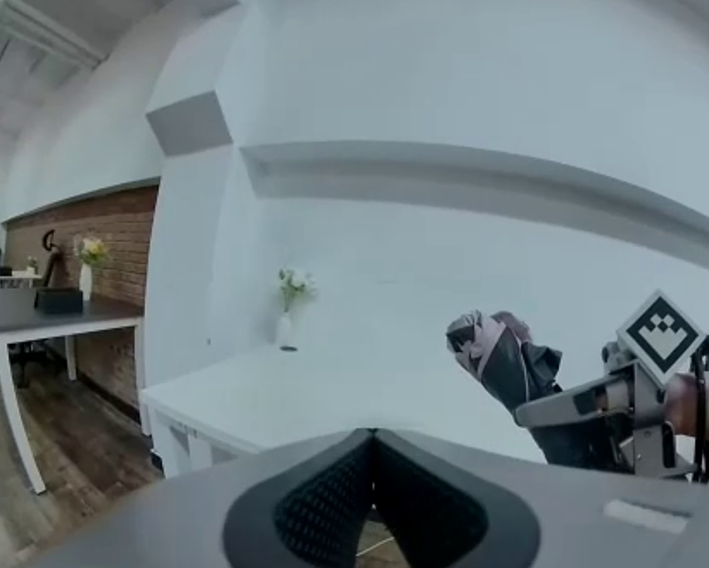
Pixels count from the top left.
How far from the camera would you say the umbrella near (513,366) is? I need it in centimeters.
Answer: Estimated at 23.4 cm.
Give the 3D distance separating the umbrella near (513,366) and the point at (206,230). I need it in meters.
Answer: approx 0.993 m
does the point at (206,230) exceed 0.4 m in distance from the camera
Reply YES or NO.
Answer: YES
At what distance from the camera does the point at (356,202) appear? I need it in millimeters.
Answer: 942 mm or so.
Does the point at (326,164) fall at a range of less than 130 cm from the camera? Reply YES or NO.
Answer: YES
